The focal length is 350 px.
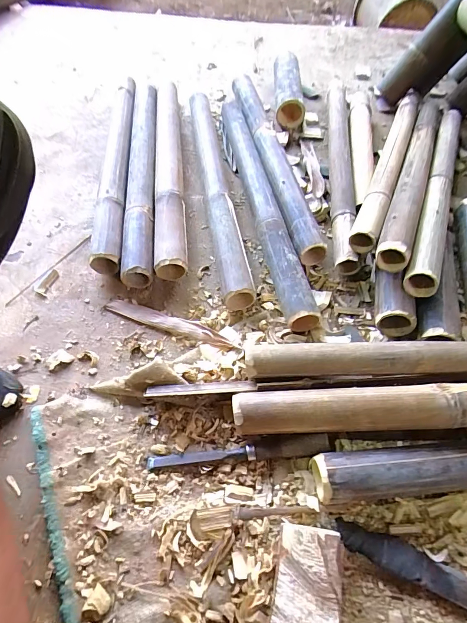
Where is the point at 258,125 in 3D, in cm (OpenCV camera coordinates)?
(5.8, -42.8, 80.4)

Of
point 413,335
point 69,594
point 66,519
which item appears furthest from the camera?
point 413,335

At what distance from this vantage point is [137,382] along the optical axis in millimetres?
504

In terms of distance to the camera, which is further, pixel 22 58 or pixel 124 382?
pixel 22 58

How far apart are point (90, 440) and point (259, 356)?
10.36 inches

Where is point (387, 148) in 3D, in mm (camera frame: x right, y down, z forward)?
(337, -356, 761)

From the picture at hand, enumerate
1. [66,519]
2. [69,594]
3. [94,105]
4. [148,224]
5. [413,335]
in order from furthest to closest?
[94,105] > [148,224] > [413,335] > [66,519] > [69,594]

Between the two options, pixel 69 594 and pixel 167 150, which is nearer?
pixel 69 594

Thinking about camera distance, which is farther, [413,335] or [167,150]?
[167,150]

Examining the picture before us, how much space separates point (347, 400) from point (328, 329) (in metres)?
0.152

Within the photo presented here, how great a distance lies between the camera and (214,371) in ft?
1.727

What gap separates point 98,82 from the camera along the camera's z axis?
3.186ft

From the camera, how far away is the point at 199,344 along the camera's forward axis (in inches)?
22.05

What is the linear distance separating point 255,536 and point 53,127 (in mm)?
1010

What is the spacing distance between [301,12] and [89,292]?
1.761 metres

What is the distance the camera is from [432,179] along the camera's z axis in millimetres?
663

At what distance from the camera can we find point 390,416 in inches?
17.25

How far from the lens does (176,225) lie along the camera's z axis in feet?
2.098

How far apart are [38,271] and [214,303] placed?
0.325 m

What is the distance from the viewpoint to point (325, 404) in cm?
44.4

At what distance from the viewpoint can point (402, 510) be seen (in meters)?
0.436

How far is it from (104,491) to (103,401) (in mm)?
121

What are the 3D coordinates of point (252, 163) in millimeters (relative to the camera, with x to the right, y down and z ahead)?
(40, -311, 734)
